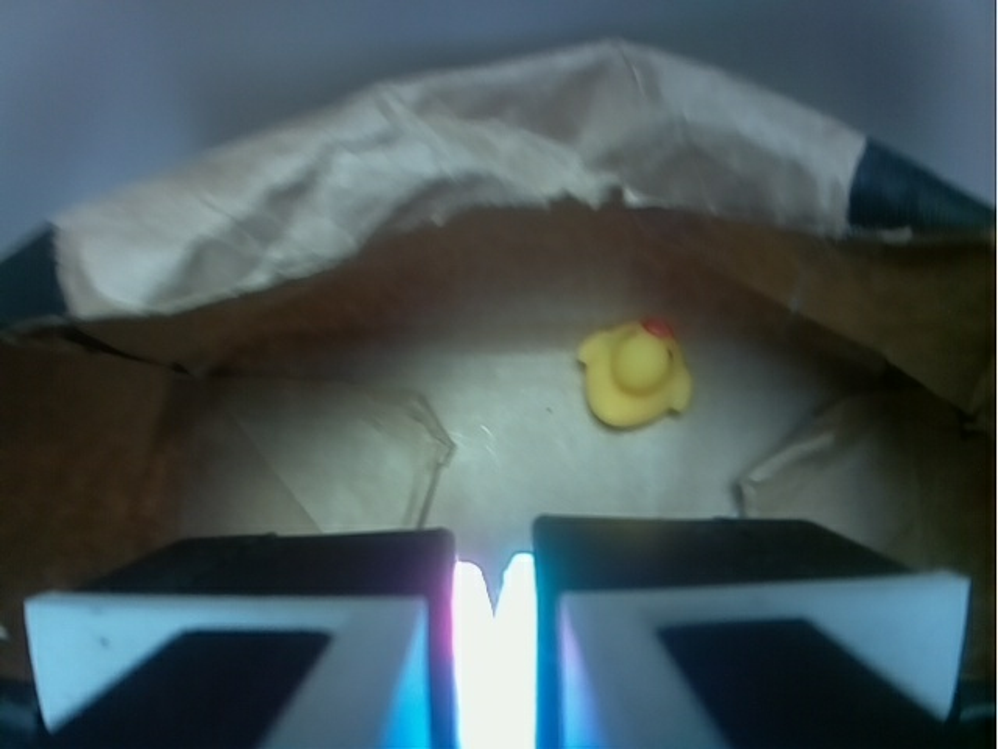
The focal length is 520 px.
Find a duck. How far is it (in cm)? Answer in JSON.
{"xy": [640, 381], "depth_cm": 16.2}
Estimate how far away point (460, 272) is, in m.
0.153
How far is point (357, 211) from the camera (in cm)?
8.8
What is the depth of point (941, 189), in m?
0.077
